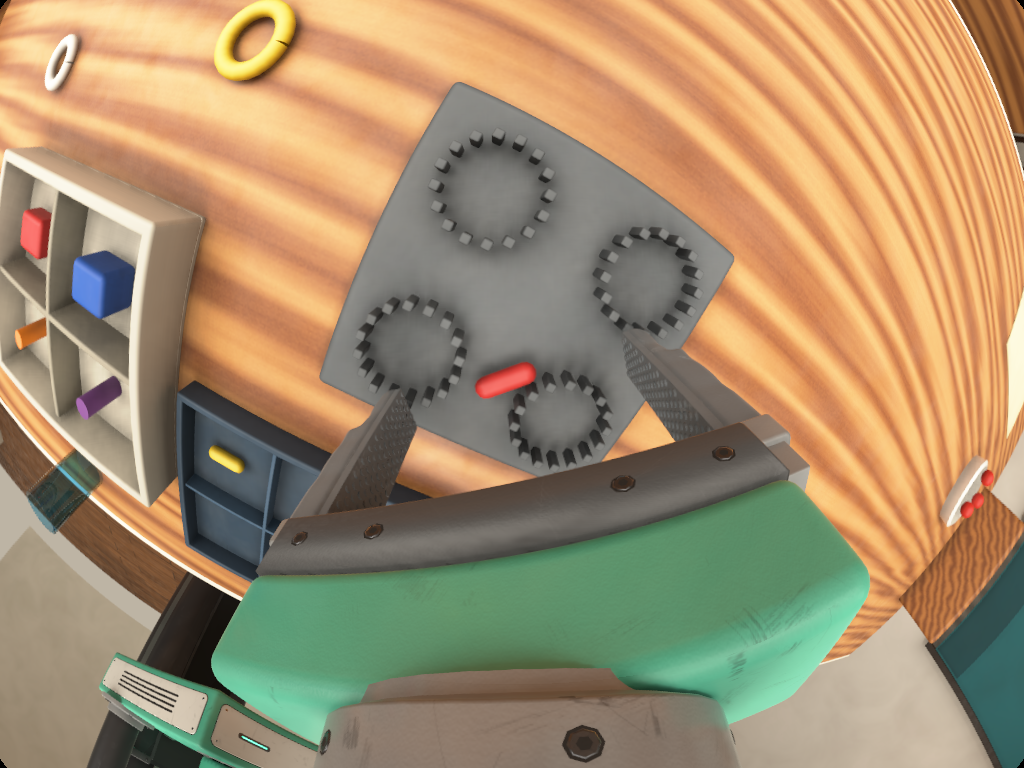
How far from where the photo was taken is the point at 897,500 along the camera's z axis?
1.066 feet

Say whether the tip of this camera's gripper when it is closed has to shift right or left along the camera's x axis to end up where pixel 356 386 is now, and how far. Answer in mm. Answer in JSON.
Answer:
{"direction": "left", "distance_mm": 89}

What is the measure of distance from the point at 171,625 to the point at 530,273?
2.647ft

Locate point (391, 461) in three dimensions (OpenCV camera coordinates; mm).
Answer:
(-51, 33, 154)

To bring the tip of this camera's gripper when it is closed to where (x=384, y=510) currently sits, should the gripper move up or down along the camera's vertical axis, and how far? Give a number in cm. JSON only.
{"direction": "down", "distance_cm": 2.8}

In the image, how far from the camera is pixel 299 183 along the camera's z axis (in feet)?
0.535

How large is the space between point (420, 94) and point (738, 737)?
343.4cm

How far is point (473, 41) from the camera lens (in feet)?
0.456

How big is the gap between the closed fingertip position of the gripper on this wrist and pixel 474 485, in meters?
0.095

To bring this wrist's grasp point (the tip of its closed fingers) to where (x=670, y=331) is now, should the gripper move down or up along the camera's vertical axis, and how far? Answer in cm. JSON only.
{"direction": "up", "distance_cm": 2.9}

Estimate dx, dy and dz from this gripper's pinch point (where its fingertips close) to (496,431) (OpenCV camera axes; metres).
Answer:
(-0.010, 0.028, 0.035)

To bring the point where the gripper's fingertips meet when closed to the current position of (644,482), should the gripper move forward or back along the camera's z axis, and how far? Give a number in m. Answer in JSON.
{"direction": "back", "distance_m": 0.121}

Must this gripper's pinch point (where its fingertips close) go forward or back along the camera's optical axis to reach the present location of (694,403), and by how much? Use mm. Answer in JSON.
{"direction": "back", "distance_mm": 83}

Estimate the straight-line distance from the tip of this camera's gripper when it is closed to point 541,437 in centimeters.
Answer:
5.3

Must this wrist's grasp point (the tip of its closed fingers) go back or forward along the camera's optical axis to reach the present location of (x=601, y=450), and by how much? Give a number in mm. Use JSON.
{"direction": "forward", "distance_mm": 26}

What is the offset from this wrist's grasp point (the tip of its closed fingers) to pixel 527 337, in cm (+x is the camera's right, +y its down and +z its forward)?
(0.7, -2.3, 1.3)

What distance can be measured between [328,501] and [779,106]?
0.309m

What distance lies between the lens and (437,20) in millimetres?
132

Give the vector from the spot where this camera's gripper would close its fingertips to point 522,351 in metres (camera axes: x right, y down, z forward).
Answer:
(0.004, -0.016, 0.016)

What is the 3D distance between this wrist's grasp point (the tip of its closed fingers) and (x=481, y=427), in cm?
4.6
